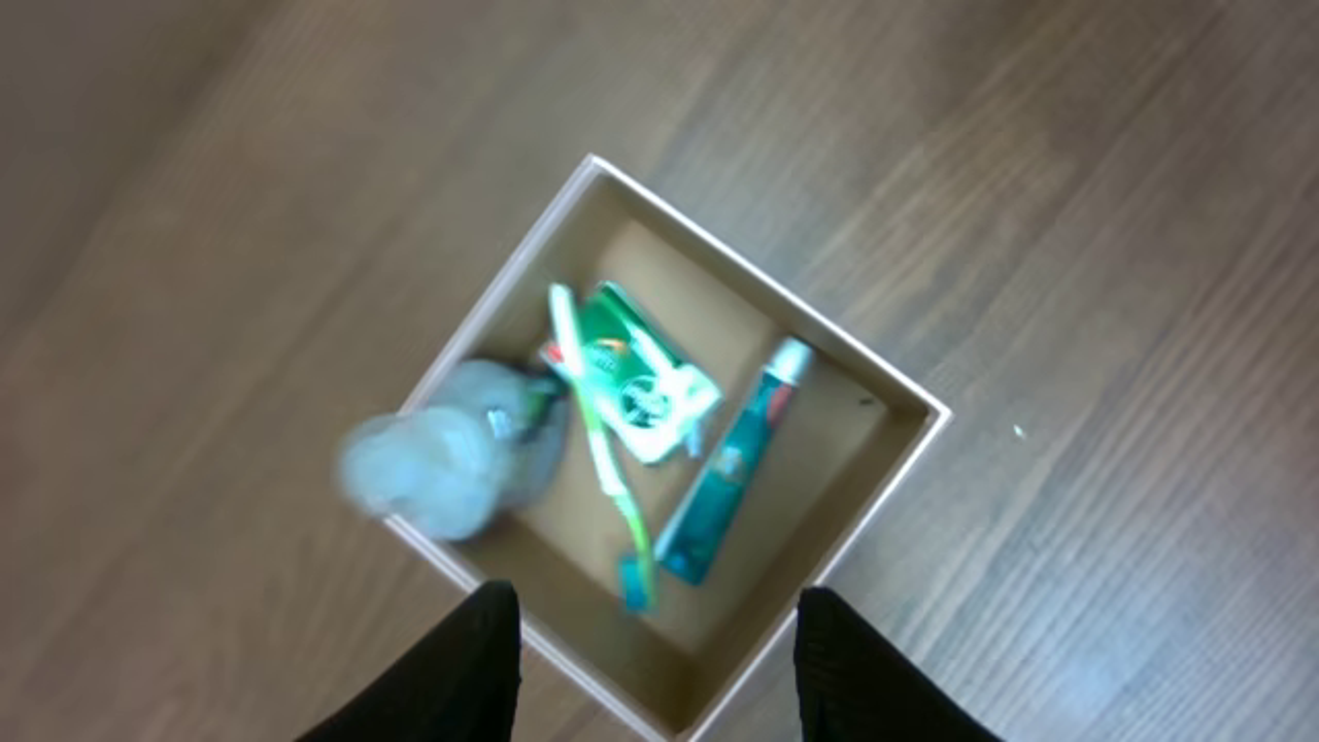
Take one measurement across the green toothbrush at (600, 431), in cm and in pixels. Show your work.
Physical size ≈ 18.6 cm
Edges: (561, 284), (647, 607)
Size in pixels = sqrt((647 - 561)^2 + (607 - 284)^2) = 334 px
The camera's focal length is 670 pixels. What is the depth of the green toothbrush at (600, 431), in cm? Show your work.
Depth = focal length * physical size / size in pixels = 670 * 18.6 / 334 = 37.3 cm
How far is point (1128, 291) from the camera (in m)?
0.357
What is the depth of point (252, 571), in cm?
41.5
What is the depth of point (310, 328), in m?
0.414
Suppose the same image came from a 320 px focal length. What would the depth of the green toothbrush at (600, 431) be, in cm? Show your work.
Depth = focal length * physical size / size in pixels = 320 * 18.6 / 334 = 17.8 cm
